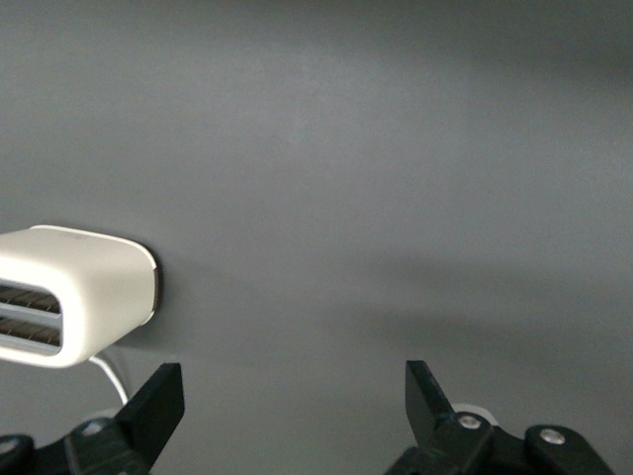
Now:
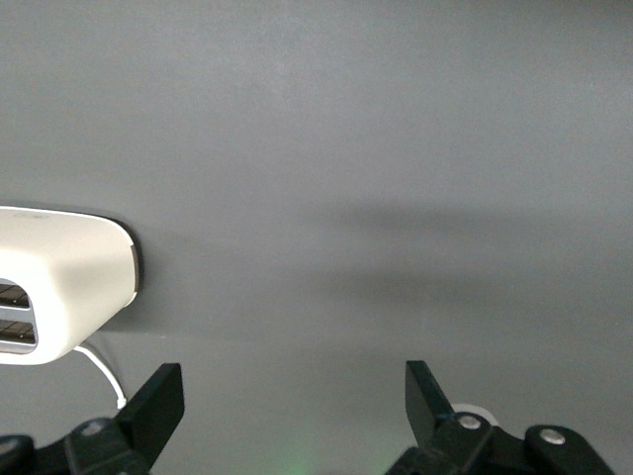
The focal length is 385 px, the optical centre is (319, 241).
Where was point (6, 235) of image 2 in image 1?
[50, 250]
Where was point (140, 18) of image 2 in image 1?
[184, 76]
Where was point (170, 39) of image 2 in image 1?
[207, 93]
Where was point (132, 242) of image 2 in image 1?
[155, 265]
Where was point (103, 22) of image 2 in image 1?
[153, 78]
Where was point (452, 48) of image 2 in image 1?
[452, 113]
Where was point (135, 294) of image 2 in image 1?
[153, 313]
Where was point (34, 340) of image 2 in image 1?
[59, 345]
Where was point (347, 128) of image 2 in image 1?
[354, 177]
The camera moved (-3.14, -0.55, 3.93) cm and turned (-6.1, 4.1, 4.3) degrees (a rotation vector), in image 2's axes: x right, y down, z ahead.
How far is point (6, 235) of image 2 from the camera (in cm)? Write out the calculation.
Match in image 1: (50, 250)
Lens distortion: small
With the camera's turn undone = (50, 250) rotated by (6.1, -4.1, -4.3) degrees = (7, 231)
Parallax in y = 231 - 235 = -4 px, too small to triangulate
Estimated depth ≈ 40.8 cm
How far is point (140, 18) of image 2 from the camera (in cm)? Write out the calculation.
Match in image 1: (184, 76)
Lens distortion: small
With the camera's turn undone = (184, 76) rotated by (6.1, -4.1, -4.3) degrees = (129, 32)
Parallax in y = 32 - 18 = 14 px
Pixels from centre = 32 - 241 = -209 px
Depth = (focal length · move down - pixels from centre · move ahead) / parallax = (385 · (-0.55) - (-209) · 3.93) / 14 = (-211.75 - (-821.37)) / 14 = 609.62 / 14 = 43.5 cm
